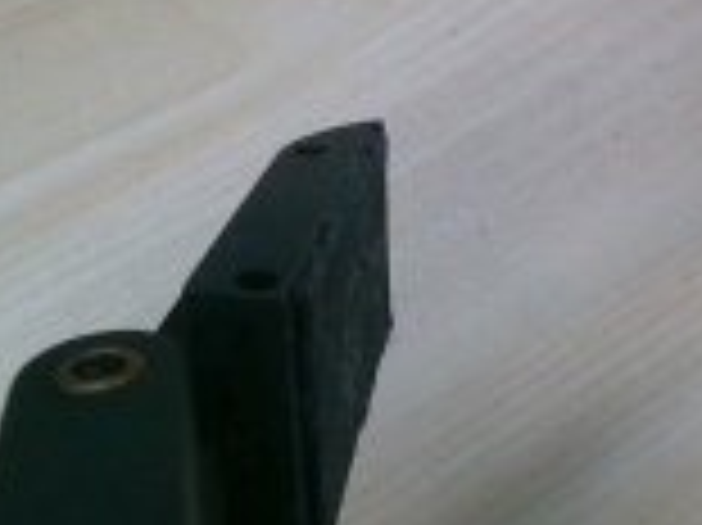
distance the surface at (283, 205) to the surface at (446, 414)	6 cm
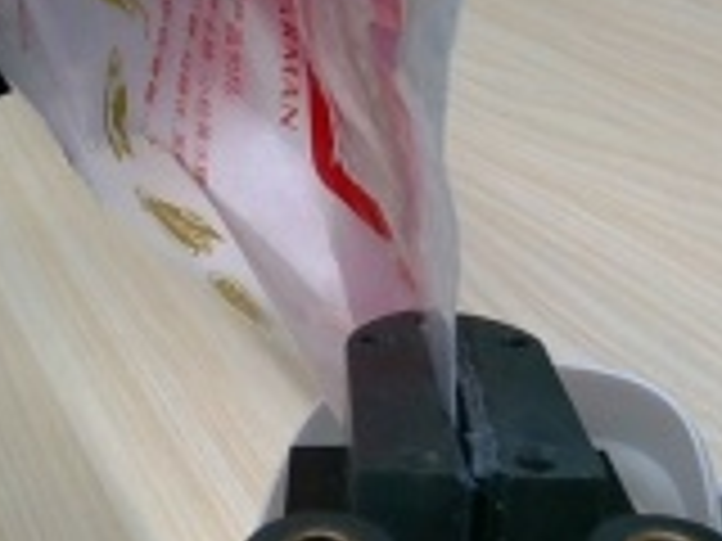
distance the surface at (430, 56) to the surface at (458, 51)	44 cm
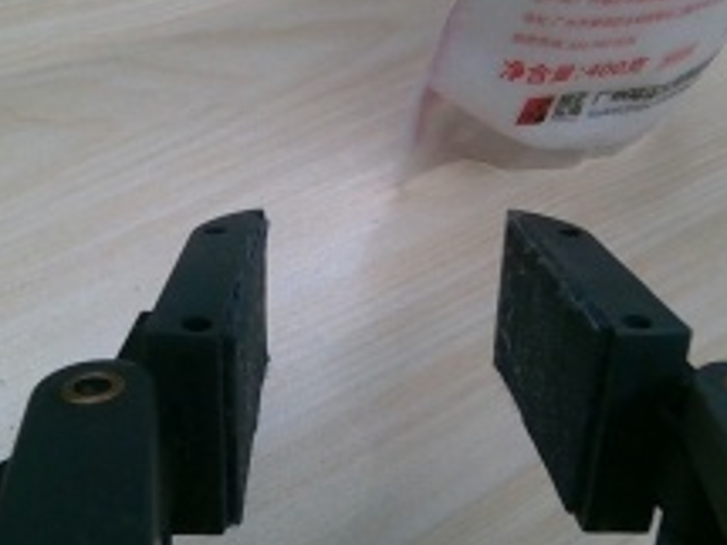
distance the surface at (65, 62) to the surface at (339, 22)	8 cm
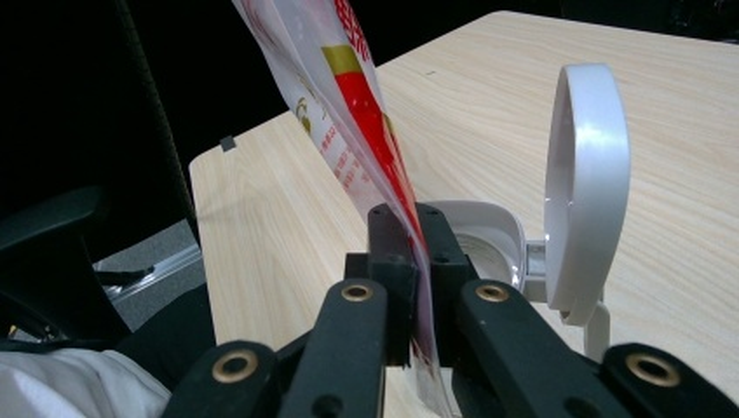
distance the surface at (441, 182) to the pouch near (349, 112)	30 cm
